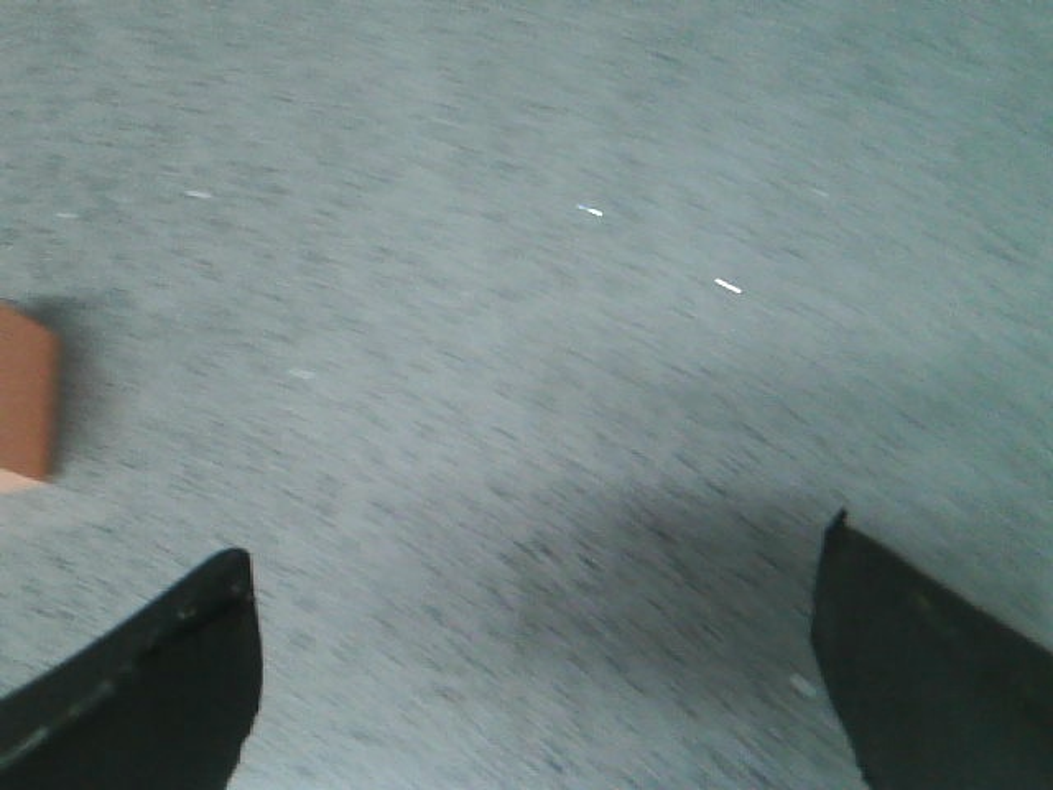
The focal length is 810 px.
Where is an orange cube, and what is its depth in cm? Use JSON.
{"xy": [27, 344], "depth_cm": 29.2}
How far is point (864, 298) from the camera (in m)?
0.299
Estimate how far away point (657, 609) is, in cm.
26.6
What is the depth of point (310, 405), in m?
0.299
